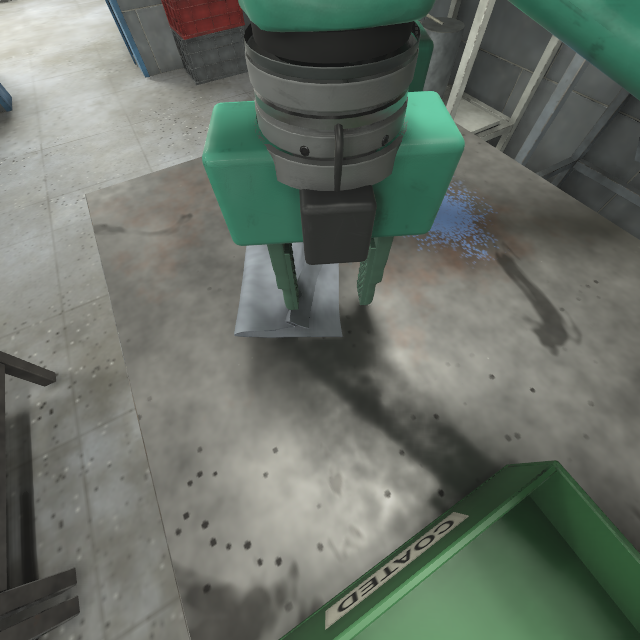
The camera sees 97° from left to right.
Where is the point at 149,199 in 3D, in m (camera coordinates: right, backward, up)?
(-0.207, -0.345, 0.146)

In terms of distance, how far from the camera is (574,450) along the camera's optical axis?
0.200 metres

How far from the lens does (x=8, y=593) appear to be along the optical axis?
65.9 cm

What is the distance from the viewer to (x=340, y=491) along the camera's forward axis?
0.191 m

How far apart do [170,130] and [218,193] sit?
98.80 inches

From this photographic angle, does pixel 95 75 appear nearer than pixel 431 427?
No

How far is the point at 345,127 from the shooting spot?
101mm

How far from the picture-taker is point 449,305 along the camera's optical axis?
0.857 ft

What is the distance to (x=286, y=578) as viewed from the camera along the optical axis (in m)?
0.170

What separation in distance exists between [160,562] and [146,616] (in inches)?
4.56

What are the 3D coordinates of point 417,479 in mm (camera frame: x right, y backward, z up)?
(67, -194, -109)

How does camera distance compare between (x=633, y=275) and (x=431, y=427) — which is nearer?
(x=431, y=427)

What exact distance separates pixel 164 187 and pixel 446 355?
377 mm

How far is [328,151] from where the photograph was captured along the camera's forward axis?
108 mm

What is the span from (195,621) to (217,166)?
0.241 m

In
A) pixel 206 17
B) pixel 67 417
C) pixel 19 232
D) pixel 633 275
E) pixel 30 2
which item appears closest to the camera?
pixel 633 275

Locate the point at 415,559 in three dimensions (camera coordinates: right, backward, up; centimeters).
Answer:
(4.9, -14.6, -12.3)

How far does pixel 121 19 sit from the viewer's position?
2146mm

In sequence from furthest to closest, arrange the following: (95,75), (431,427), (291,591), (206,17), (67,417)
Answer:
(95,75)
(206,17)
(67,417)
(431,427)
(291,591)

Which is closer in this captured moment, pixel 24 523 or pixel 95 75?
pixel 24 523

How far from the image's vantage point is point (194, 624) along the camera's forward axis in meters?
0.161

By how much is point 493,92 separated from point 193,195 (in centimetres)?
215.7

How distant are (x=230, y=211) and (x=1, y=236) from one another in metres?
2.217
